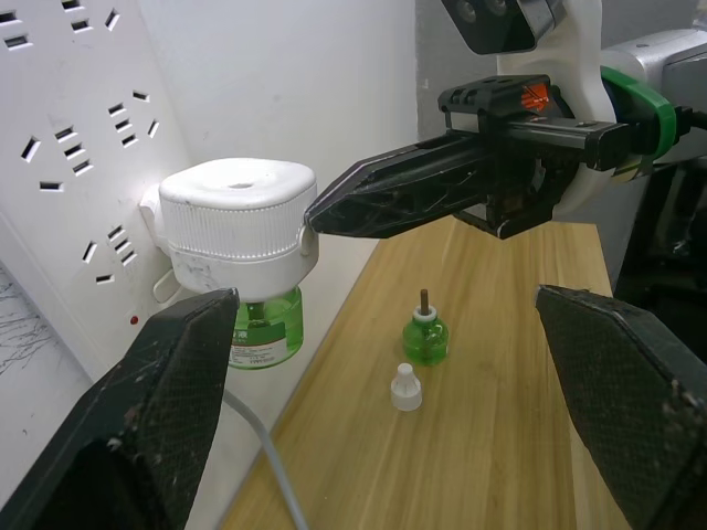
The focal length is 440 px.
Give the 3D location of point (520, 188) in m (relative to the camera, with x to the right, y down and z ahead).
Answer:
(0.067, -0.027, 0.169)

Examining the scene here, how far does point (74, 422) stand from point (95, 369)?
0.131 meters

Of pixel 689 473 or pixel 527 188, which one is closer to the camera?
pixel 689 473

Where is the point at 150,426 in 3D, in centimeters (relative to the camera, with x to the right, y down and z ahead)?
(-2.8, 2.4, 6.1)

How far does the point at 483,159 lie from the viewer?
15.9 cm

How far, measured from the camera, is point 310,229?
15.8cm

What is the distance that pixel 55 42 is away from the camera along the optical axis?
0.462 feet

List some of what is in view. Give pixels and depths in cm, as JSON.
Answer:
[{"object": "green liquid bottle", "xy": [265, 332], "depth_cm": 17.3}, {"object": "white cap", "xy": [408, 387], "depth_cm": 36.1}]

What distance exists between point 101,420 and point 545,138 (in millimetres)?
140

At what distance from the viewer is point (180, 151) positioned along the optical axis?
0.198 metres

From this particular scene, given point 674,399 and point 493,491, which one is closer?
point 674,399

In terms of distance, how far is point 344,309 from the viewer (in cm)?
50.0

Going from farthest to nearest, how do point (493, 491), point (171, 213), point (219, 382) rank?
1. point (493, 491)
2. point (171, 213)
3. point (219, 382)

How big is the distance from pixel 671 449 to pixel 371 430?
1.078 feet

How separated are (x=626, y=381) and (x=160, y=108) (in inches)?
7.49

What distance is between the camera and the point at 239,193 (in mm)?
145

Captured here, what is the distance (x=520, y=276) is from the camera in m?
0.515

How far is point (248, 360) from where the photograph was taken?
17.8 centimetres
